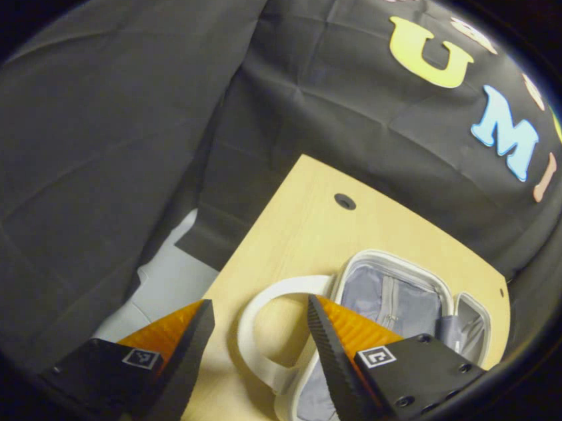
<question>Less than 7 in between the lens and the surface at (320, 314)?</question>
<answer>Yep</answer>
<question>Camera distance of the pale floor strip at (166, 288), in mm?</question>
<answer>I'd estimate 983 mm.</answer>
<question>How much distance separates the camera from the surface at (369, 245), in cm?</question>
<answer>47.2 cm from the camera.</answer>
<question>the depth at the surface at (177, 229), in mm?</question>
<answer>Around 1209 mm.</answer>
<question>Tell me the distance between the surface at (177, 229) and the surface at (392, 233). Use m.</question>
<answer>Just about 1.169 m.</answer>
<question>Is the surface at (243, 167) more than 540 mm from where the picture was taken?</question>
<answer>Yep</answer>
